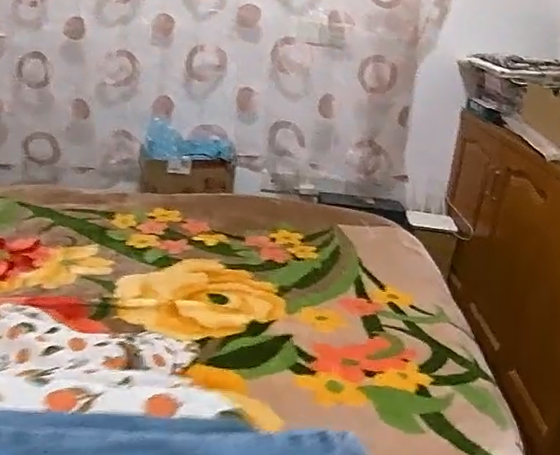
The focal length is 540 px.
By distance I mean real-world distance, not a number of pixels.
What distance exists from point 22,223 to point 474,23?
167.8 centimetres

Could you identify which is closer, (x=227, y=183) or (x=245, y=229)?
(x=245, y=229)

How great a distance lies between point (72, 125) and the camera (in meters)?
1.88

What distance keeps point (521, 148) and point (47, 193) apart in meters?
1.33

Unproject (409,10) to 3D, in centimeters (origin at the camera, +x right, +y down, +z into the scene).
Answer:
(46.4, -78.5, 180.5)

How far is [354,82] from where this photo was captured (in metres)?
1.90

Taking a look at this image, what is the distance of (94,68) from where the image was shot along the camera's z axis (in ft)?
5.96

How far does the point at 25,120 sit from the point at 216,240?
3.863ft

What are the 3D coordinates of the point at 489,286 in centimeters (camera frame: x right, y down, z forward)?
(67.1, 16.1, 166.2)

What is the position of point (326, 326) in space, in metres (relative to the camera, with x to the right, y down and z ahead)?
(0.071, 0.149, 0.821)

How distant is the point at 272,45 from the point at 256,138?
0.34 m

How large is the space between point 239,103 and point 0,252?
112.1cm

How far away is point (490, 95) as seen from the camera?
1.80 metres

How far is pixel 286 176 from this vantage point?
2.01m

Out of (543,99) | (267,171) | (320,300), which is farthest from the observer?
(267,171)

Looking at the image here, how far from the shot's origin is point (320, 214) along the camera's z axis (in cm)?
132.8

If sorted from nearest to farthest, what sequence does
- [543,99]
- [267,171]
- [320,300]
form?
[320,300] → [543,99] → [267,171]

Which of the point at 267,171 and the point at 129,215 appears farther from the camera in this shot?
the point at 267,171

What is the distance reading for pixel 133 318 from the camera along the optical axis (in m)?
0.78

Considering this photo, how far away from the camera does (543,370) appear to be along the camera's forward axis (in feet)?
4.24

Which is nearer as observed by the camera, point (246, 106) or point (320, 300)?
point (320, 300)

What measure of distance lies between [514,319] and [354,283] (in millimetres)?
742

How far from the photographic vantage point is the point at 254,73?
1.88m
